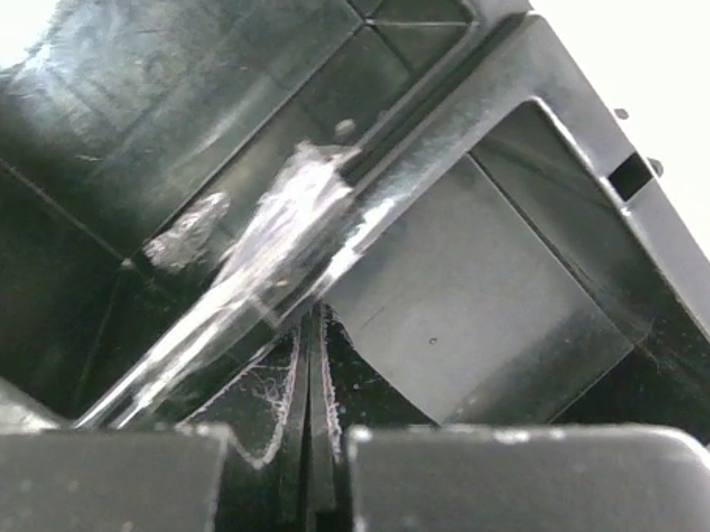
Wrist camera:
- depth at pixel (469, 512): 1.3 inches.
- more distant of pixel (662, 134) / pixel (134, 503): Pixel (662, 134).
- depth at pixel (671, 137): 8.0 inches.
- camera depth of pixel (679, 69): 7.7 inches.
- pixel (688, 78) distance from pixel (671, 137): 0.8 inches.
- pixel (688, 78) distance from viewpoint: 7.8 inches.
